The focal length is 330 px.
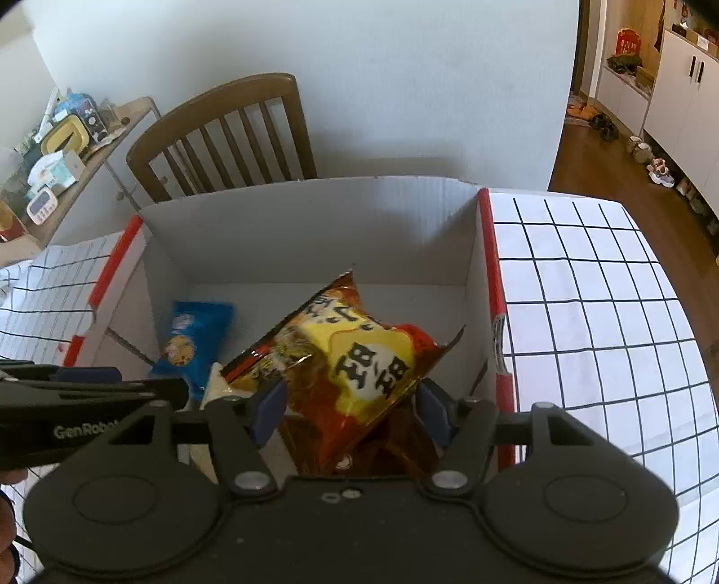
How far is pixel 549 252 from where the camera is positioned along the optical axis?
282mm

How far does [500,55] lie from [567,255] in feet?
2.58

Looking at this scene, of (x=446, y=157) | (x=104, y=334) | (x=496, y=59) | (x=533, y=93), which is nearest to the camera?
(x=104, y=334)

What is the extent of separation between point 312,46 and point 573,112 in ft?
6.83

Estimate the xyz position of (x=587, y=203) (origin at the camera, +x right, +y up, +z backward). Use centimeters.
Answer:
(27.2, 11.9, -30.6)

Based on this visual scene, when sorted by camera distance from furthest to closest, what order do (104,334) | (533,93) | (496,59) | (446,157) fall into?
(446,157) → (533,93) → (496,59) → (104,334)

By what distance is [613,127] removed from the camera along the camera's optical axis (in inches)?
59.64

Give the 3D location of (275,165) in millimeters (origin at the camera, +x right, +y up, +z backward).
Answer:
(-218, 395, -868)

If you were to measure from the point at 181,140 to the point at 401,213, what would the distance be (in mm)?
739

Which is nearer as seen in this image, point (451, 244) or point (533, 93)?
point (451, 244)

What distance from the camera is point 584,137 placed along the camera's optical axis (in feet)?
5.30

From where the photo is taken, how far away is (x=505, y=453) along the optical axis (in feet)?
0.33

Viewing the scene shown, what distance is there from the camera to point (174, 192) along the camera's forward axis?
0.76 m

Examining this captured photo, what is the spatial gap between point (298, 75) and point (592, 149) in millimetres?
1858

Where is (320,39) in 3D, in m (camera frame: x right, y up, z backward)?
(-0.086, 0.705, -0.673)

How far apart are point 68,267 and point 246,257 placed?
0.41 m

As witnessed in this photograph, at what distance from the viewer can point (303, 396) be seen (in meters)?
0.14

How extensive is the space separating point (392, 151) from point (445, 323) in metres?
0.90

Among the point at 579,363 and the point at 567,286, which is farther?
the point at 567,286

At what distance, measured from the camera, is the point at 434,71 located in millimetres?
746

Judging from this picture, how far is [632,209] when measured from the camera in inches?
49.16

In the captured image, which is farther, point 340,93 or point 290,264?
point 340,93

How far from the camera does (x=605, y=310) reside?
24.1 centimetres
